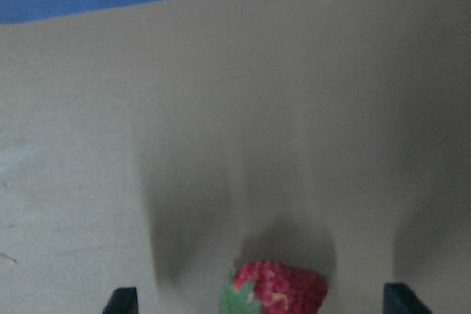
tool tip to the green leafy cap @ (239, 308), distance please Something like 0.027 meters.
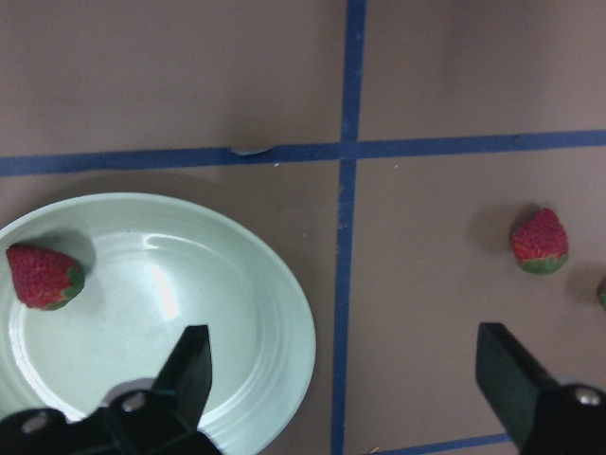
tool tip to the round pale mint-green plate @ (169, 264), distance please Something like 0.127 meters.
